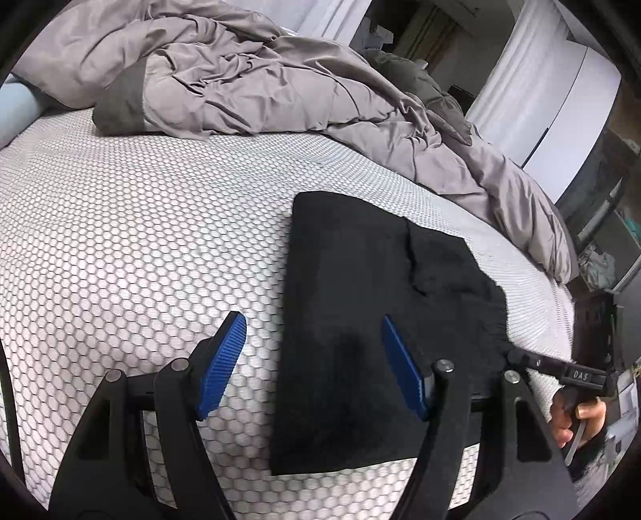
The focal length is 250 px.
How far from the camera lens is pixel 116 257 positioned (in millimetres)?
157

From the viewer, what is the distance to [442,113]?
57.5 centimetres

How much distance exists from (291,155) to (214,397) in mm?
395

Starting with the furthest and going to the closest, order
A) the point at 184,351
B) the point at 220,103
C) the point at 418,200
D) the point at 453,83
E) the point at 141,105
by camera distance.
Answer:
the point at 453,83, the point at 418,200, the point at 220,103, the point at 141,105, the point at 184,351

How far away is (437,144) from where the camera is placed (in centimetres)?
58.4

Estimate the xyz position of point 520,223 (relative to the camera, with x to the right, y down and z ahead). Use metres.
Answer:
(0.668, -0.103, 0.577)

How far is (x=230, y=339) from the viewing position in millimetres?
96

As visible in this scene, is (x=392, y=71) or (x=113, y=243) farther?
(x=392, y=71)

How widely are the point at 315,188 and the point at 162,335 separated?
285mm

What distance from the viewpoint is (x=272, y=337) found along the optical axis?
0.172m

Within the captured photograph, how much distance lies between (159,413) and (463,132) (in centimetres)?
83.3

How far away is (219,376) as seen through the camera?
7.9 cm

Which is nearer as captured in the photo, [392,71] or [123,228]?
[123,228]

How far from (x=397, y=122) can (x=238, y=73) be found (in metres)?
0.412

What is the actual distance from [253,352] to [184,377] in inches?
3.82

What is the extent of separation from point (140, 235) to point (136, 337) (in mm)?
97

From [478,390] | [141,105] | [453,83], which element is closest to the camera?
[478,390]

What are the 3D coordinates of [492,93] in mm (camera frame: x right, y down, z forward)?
(1747, -1573, 1508)

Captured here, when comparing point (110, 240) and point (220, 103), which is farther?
point (220, 103)

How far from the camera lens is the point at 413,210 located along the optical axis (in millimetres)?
439

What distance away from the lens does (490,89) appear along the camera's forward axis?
1499 mm

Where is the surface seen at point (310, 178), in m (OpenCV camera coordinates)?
(-0.002, -0.119, 0.368)

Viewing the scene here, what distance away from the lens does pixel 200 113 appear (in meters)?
0.316
